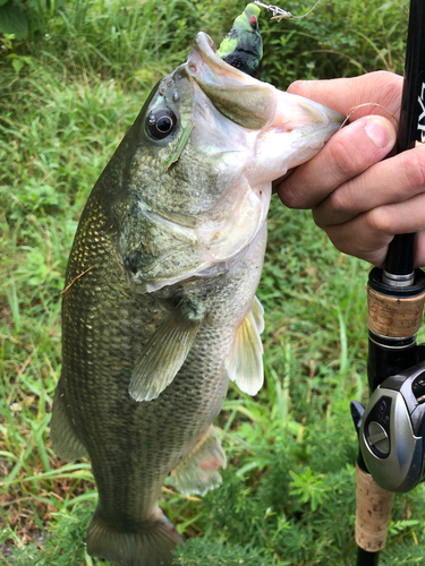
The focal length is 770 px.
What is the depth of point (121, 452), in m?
0.50
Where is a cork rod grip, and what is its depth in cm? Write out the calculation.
Location: (371, 512)
Edges: (367, 473), (374, 551)
Span in the image = sqrt((374 - 367)^2 + (551 - 473)^2) = 78 px
True span: about 4.8 cm
Distance from the camera = focal length * true span / span in the image = 770 * 4.8 / 78 = 47.4 cm
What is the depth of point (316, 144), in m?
0.40
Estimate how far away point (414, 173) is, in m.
0.39
